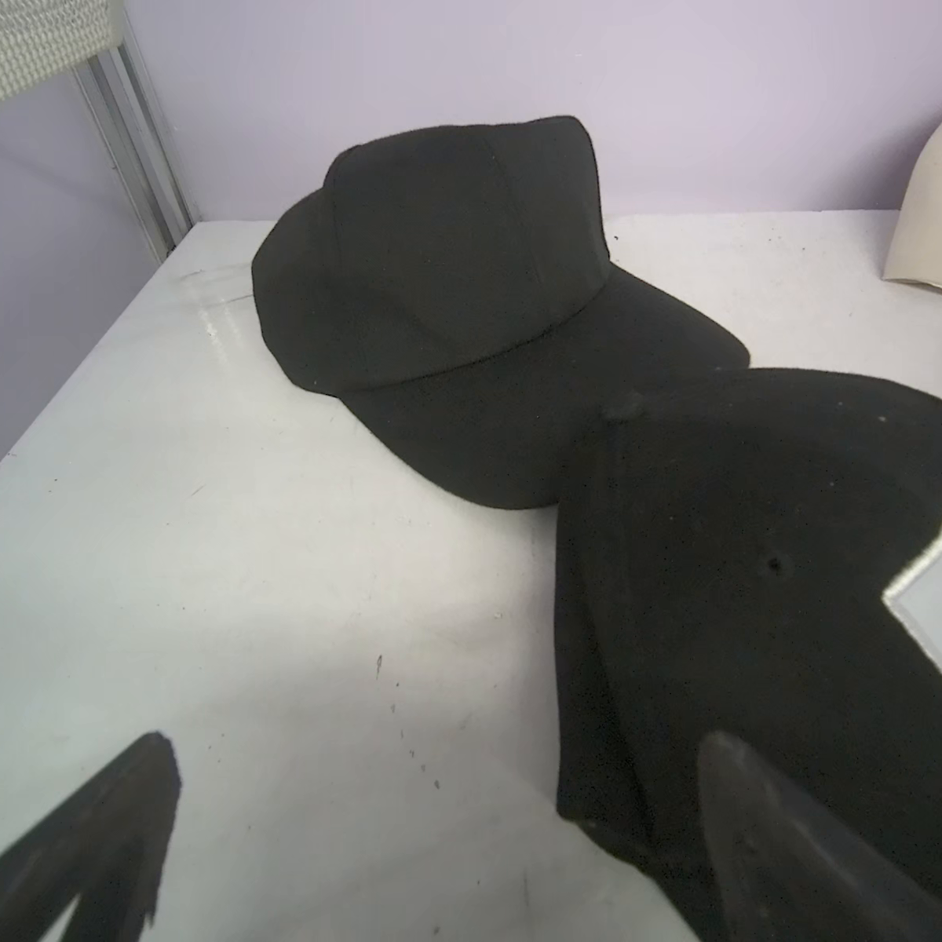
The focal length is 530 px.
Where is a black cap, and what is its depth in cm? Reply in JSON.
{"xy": [448, 305], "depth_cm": 23.7}
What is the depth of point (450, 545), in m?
0.211
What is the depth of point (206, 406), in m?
0.280
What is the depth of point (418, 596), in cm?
19.8
